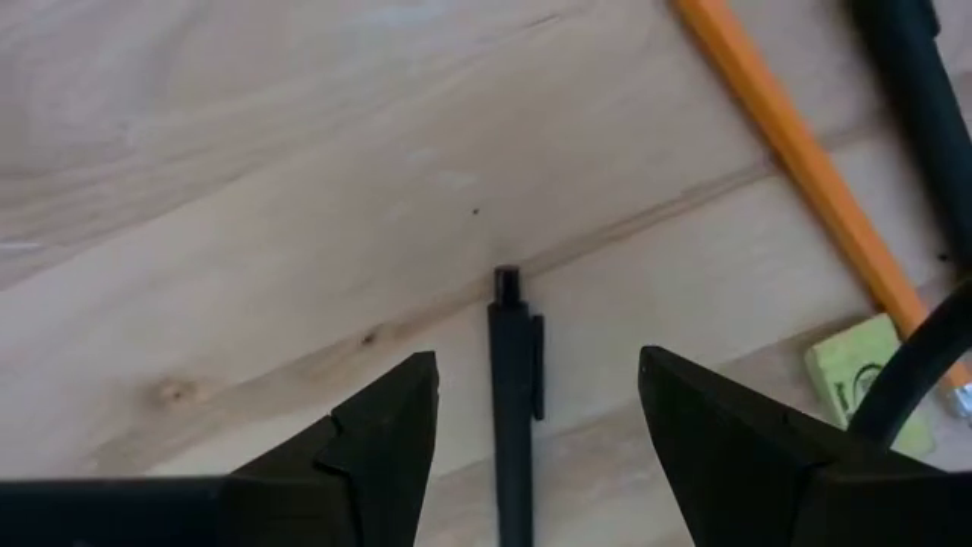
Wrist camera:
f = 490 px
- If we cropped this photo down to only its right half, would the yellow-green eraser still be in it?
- Yes.
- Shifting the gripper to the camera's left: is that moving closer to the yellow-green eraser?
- No.
